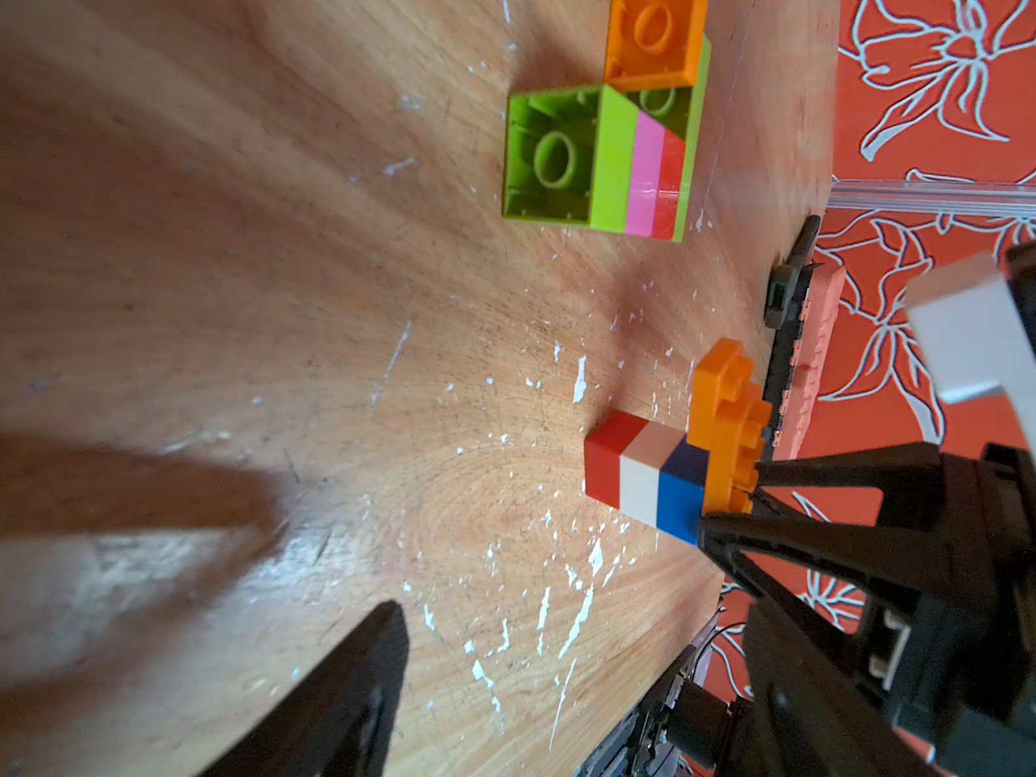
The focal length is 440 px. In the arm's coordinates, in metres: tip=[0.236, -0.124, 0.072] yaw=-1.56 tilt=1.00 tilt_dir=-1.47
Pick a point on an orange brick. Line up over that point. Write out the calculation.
Orange brick: at (725, 417)
Spot straight below the gripper: (402, 520)
Offset right in the picture ≈ 0.091 m
Offset up in the picture ≈ 0.010 m
Picture right, in the arm's axes = (cos(yaw), sin(yaw)) = (cos(-1.56), sin(-1.56)) = (0.011, -1.000)
Picture up, in the arm's axes = (-sin(yaw), cos(yaw)) = (1.000, 0.011)
Move = offset right × picture right + offset up × picture up = 0.091 × (0.011, -1.000) + 0.010 × (1.000, 0.011) = (0.011, -0.091) m
New position = tip + move = (0.236, -0.124) + (0.011, -0.091) = (0.247, -0.215) m
Length of the move = √(0.011² + (-0.091)²) = 0.092 m
Lined up already (within 0.02 m)? 0.092 ≥ 0.02, so no
